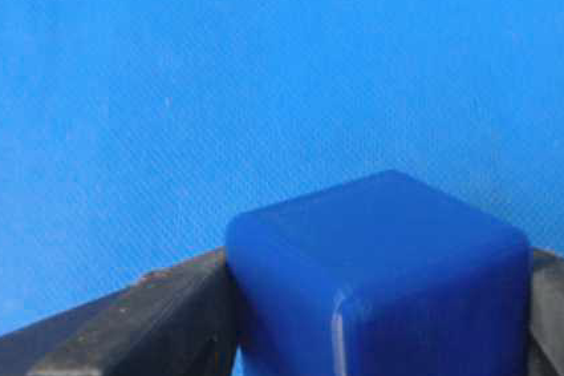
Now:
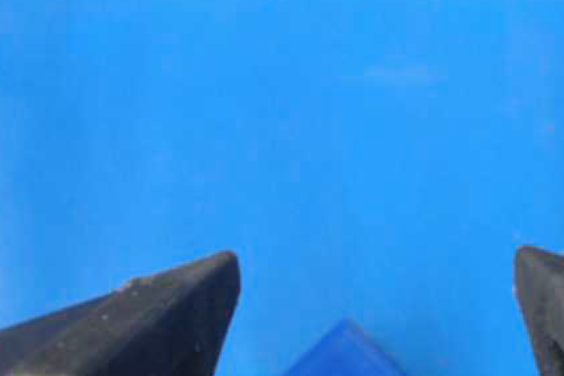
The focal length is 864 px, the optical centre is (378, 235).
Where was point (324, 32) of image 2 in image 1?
out of view
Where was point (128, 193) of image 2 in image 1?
[33, 52]
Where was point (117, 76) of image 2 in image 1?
out of view
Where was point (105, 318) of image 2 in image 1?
on the gripper
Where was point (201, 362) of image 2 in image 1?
on the gripper
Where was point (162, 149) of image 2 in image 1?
out of view
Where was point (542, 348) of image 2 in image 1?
on the gripper
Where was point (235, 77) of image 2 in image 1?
out of view
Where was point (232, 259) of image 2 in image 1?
on the gripper
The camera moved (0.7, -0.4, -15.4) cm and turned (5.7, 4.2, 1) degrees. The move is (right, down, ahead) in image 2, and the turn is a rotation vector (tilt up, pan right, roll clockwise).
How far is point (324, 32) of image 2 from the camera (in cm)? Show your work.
In image 1: out of view, so can't triangulate
Estimated depth ≈ 37.8 cm
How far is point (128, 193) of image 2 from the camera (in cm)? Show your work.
In image 1: (33, 52)
Lens distortion: small
Without the rotation = (33, 52) rotated by (-5.7, -4.2, -1) degrees = (-39, 142)
Shift in x = -39 - 128 = -167 px
Pixels from centre = -39 - 378 = -417 px
Depth = (focal length × move right - pixels from centre × move ahead) / shift = (864 × 0.7 - (-417) × (-15.4)) / (-167) = (604.8 - 6421.8) / (-167) = -5817 / (-167) = 34.8 cm
